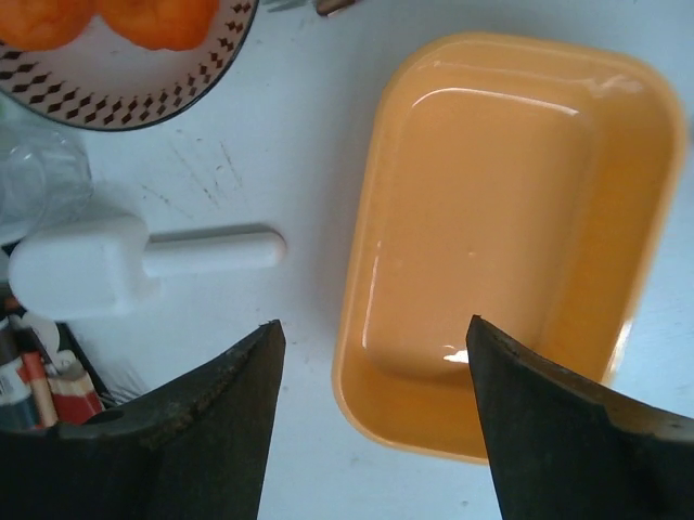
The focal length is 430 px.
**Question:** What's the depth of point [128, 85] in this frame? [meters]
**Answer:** 0.272

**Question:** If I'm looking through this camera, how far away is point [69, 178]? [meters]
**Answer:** 0.274

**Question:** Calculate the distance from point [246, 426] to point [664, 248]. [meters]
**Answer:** 0.306

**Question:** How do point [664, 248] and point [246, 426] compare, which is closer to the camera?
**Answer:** point [246, 426]

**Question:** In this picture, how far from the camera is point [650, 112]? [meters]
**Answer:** 0.227

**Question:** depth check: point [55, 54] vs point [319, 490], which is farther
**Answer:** point [319, 490]

